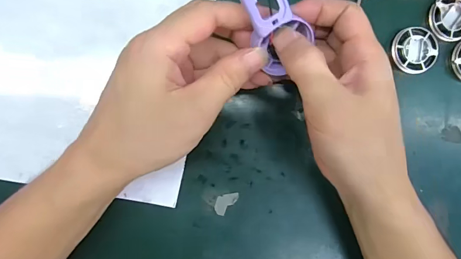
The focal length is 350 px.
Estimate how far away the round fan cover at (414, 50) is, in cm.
30.7
